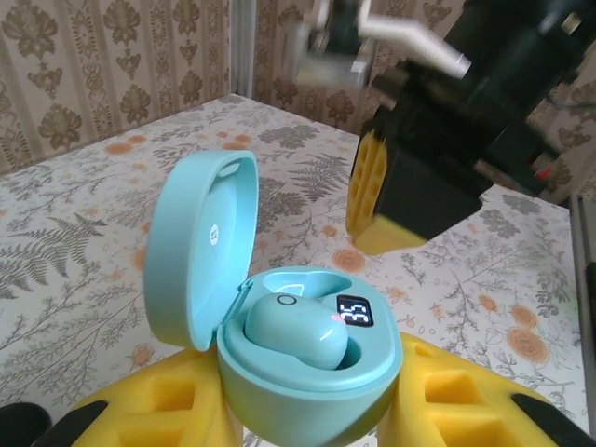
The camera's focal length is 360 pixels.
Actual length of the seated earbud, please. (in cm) 2.0 cm
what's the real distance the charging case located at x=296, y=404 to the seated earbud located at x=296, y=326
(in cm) 1.3 cm
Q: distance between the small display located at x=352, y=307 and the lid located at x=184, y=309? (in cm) 4.5 cm
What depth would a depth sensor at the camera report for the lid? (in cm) 5.6 cm
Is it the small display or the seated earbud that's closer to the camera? The seated earbud
